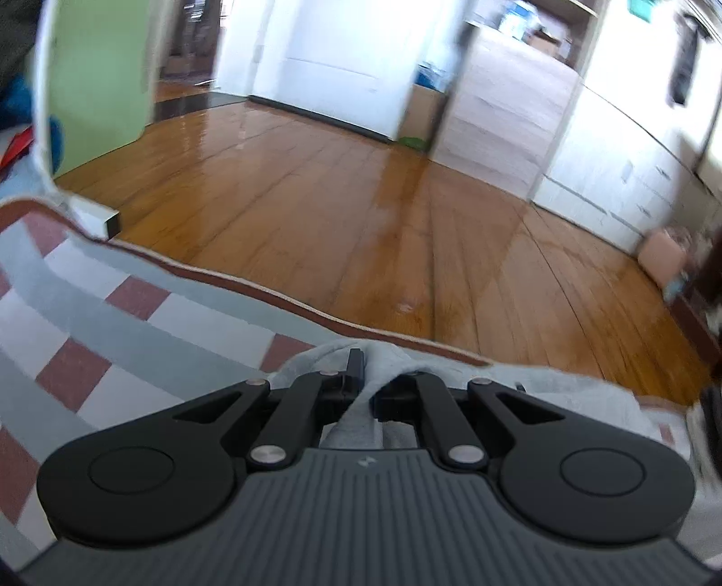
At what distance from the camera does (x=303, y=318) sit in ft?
1.275

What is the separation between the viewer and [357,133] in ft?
4.102

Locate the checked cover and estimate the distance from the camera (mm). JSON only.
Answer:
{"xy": [113, 334], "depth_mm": 286}

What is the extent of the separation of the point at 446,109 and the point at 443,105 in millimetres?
62

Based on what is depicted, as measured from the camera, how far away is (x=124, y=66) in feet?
1.642

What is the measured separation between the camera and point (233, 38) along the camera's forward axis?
1.154 m

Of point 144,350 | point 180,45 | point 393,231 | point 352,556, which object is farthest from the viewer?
point 180,45

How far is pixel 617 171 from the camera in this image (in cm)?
104.4

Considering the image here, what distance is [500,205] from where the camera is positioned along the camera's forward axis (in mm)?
1026

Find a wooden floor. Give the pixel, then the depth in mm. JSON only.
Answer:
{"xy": [361, 217], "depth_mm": 658}

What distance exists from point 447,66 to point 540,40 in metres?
0.429

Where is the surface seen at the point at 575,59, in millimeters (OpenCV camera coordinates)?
(854, -902, 925)

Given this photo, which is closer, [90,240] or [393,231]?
[90,240]

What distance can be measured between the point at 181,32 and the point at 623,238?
2.573 metres

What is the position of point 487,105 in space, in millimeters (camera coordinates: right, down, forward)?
(458, -654, 1057)

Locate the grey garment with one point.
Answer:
[564, 388]

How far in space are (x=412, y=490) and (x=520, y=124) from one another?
1.329 meters

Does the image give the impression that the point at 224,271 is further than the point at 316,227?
No

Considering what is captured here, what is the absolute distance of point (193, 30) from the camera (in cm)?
131.0

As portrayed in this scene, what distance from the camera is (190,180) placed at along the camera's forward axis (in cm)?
60.0

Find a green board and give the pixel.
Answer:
[104, 77]
